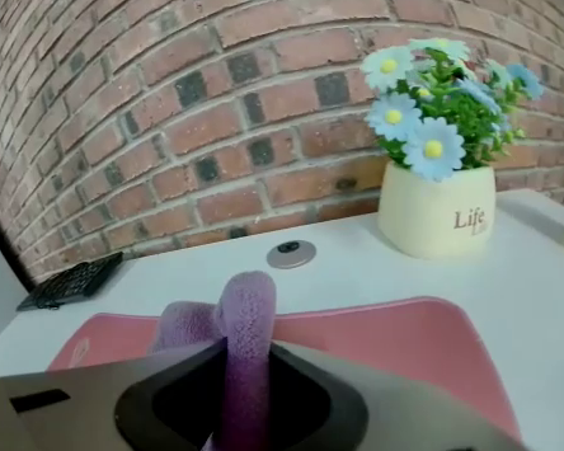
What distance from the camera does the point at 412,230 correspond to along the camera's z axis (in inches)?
6.56

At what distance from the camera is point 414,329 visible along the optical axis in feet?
0.349

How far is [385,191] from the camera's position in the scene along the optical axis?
196 millimetres

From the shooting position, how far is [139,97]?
0.214m

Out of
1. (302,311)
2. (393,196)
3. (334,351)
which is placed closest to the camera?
(334,351)

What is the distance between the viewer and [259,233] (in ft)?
1.023

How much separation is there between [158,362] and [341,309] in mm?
125

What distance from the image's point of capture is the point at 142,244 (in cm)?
32.2

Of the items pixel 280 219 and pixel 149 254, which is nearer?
pixel 280 219

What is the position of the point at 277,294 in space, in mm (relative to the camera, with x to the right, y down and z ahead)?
(-3, 62, 169)

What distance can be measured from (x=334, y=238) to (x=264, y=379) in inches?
7.06

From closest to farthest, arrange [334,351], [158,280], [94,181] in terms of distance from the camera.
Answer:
[334,351] → [158,280] → [94,181]

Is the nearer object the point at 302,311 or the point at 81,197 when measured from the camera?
the point at 302,311

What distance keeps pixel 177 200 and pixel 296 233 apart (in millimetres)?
201

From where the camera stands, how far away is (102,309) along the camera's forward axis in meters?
0.185

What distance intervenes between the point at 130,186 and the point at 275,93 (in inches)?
10.96

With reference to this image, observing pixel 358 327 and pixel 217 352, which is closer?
pixel 217 352

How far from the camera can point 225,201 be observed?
291 mm

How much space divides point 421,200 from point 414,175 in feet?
0.068

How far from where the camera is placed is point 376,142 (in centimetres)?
25.8

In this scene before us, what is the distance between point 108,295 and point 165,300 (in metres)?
0.140

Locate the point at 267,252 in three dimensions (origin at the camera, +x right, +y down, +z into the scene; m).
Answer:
(-0.018, 0.034, 0.241)

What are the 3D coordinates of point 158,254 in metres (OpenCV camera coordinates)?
(-0.233, 0.053, 0.313)
